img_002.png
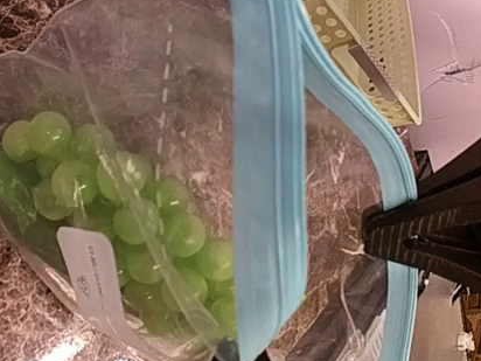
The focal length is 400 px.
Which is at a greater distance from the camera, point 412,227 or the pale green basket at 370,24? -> the pale green basket at 370,24
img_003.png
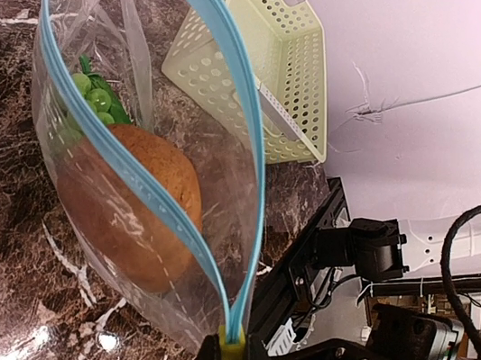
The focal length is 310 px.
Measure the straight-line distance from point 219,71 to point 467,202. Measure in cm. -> 60.0 cm
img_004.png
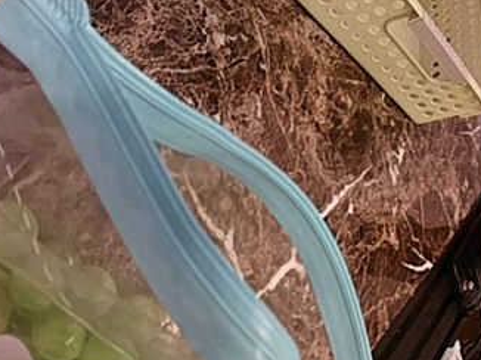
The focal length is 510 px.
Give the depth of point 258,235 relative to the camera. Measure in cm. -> 29.6 cm
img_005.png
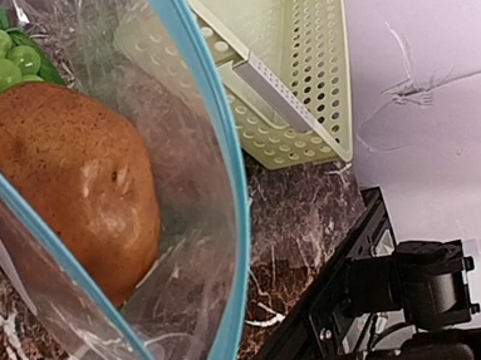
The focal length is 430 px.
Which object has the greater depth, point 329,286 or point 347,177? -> point 347,177
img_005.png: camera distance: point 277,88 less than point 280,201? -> yes
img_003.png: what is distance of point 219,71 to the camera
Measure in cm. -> 26.3 cm
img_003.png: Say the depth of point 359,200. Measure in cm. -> 66.1 cm
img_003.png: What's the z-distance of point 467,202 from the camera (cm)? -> 54.5 cm
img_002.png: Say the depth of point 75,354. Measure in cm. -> 18.9 cm
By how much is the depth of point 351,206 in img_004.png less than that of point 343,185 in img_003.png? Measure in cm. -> 29.5 cm
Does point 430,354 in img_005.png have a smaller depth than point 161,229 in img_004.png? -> no
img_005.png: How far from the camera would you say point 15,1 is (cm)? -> 22.9 cm
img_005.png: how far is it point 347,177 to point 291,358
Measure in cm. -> 26.3 cm
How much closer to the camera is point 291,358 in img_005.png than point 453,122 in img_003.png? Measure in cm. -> 12.1 cm
